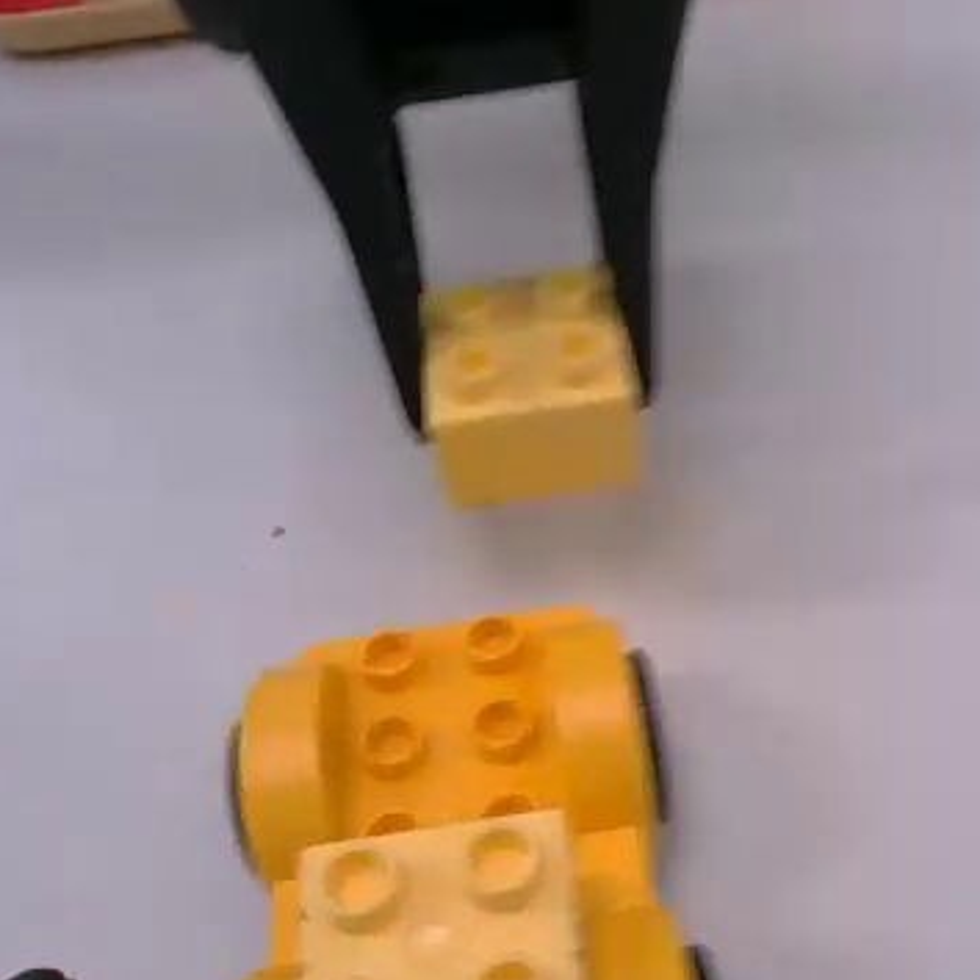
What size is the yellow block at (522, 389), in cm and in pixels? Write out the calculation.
Actual span ≈ 3.3 cm
Opposite edges: (426, 403), (634, 373)
Span in pixels = √((634 - 426)² + (403 - 373)²) = 210 px
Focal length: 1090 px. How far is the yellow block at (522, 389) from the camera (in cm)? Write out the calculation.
Distance from the camera = focal length · actual span / span in pixels = 1090 · 3.3 / 210 = 17.1 cm
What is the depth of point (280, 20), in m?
0.16
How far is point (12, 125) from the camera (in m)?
0.35
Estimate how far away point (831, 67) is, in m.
0.33
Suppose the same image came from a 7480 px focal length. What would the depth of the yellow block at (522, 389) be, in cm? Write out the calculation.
Distance from the camera = focal length · actual span / span in pixels = 7480 · 3.3 / 210 = 117.5 cm
